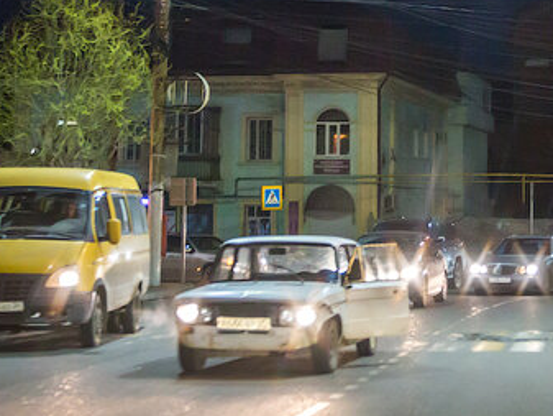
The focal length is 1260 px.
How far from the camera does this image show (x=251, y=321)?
523 inches

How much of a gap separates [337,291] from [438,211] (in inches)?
1921

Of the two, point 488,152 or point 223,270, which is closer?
point 223,270

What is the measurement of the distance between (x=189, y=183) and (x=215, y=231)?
1060 inches

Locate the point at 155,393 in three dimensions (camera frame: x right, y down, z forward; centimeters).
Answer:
(-115, 178, 1253)

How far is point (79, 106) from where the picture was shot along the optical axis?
103 feet

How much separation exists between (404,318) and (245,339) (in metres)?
3.38

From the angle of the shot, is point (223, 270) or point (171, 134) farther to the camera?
point (171, 134)

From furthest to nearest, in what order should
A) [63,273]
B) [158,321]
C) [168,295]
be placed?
[168,295]
[158,321]
[63,273]

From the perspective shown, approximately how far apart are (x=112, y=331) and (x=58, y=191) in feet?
11.3

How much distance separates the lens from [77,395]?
1255 cm

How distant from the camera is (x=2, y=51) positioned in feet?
112

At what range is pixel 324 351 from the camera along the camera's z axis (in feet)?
44.9

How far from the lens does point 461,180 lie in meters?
64.3

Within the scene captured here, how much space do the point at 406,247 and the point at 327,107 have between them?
26728 millimetres

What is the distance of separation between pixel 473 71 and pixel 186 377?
56.8 meters

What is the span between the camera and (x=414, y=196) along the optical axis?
60.0 meters

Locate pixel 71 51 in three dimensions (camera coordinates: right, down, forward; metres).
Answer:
(-5.11, -3.92, 32.07)

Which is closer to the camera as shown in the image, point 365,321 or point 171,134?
point 365,321

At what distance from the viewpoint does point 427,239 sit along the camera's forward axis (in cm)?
2924

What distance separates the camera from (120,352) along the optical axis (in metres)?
17.1

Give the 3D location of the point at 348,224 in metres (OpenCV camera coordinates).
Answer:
(3.10, 0.70, 54.09)

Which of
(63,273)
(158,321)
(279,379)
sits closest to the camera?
(279,379)
